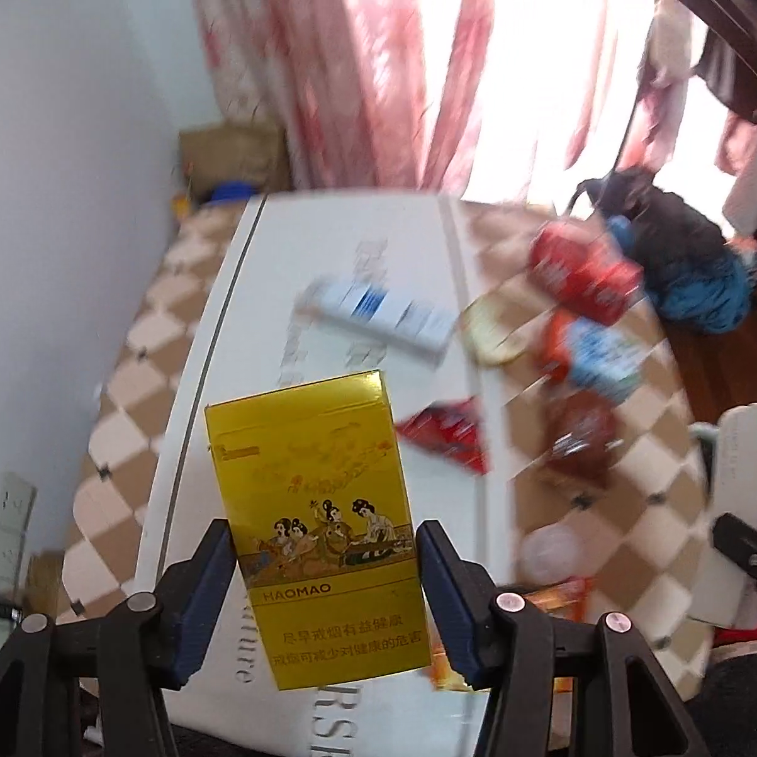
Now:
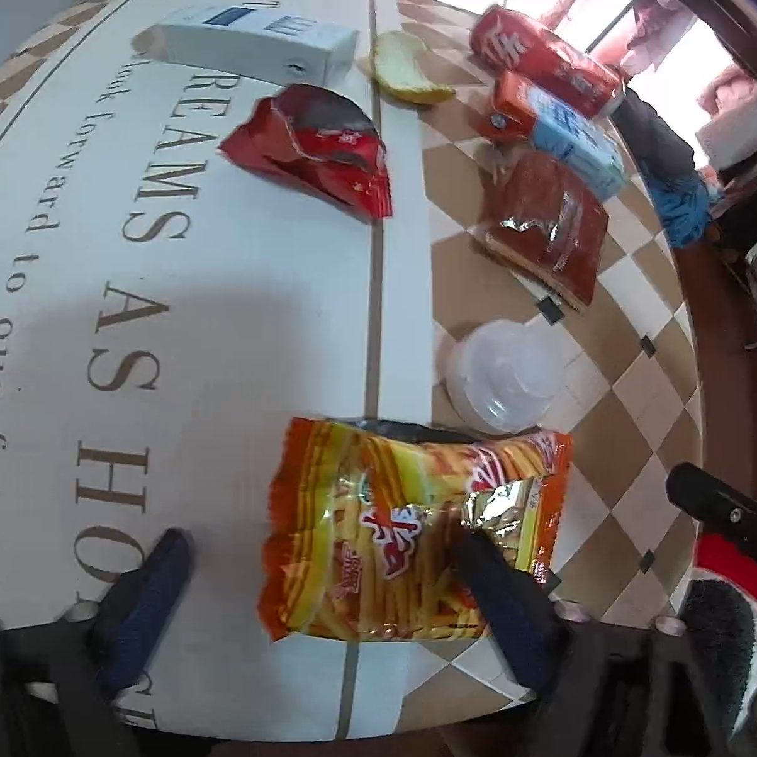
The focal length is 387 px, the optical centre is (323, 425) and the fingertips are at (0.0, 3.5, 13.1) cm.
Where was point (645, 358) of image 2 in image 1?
[652, 510]
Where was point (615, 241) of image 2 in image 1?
[632, 426]
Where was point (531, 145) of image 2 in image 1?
[569, 380]
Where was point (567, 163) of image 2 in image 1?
[593, 388]
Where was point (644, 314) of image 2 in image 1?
[651, 478]
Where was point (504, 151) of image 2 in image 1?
[553, 388]
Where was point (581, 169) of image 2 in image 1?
[603, 389]
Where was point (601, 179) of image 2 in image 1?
[618, 390]
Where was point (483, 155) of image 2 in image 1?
[541, 397]
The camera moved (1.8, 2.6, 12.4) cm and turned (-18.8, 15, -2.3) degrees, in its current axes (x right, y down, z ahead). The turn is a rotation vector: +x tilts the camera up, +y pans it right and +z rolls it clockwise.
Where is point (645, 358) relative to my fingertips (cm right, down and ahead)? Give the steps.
Same point in image 1: (652, 510)
Lens distortion: too large to triangulate
Depth by eye ≈ 13.8 cm
Right of the camera ≈ 15.8 cm
Down from the camera ≈ -3.2 cm
Offset = (right, down, depth) − fingertips = (15.8, -3.2, 13.8) − (0.0, 3.5, 13.1) = (15.8, -6.7, 0.7) cm
Is that point where the fingertips would close? no
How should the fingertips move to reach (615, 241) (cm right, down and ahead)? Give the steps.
Same point in image 1: (632, 426)
Lens distortion: large, but it has little effect on this depth
Corrected for the turn = (632, 426) rotated by (18.8, -15, 2.3) degrees = (503, 313)
Parallax in x = 503 − 615 = -112 px
Pixels from centre = 503 − 323 = 180 px
Depth = (focal length × move right − pixels from centre × move ahead) ÷ parallax = (387 × 1.8 − 180 × 12.4) ÷ (-112) = (696.6 − 2232) ÷ (-112) = -1535.4 ÷ (-112) = 13.7 cm
Right of the camera ≈ 14.8 cm
Down from the camera ≈ -9.3 cm
Offset = (right, down, depth) − fingertips = (14.8, -9.3, 13.7) − (0.0, 3.5, 13.1) = (14.8, -12.8, 0.6) cm
Is that point where the fingertips would close? no
